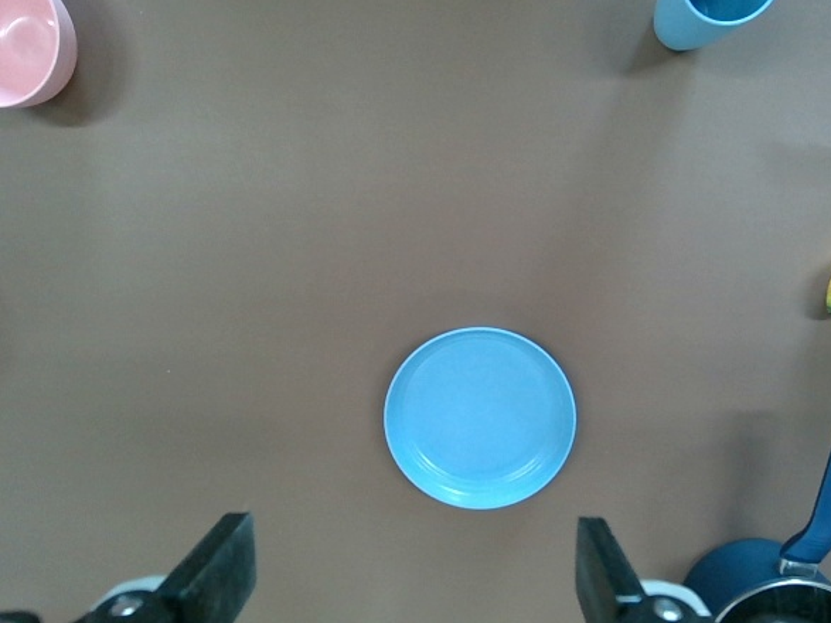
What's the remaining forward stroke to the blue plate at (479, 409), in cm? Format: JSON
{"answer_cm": 41.5}

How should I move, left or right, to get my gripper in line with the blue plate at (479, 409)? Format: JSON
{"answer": "right"}

